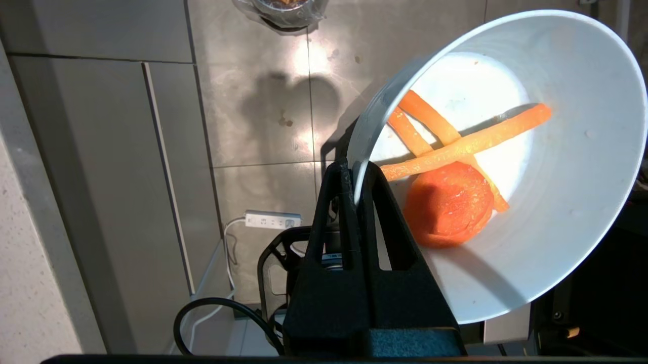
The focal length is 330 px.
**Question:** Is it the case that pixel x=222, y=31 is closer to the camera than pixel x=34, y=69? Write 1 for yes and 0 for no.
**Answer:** 0

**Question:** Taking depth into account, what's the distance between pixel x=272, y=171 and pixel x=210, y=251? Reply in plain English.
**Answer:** About 0.361 metres, straight-line.

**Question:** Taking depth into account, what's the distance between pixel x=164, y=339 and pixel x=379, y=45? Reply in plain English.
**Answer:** Roughly 1.052 metres in a straight line.

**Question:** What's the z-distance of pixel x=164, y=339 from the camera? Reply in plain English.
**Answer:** Pixel x=164, y=339 sits about 0.700 metres away.

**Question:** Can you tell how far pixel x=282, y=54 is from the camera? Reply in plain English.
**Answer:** Somewhere near 1.100 metres.

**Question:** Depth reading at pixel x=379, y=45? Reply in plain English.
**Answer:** Somewhere near 1.112 metres.

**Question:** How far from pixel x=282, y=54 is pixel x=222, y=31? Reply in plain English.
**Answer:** About 0.202 metres.

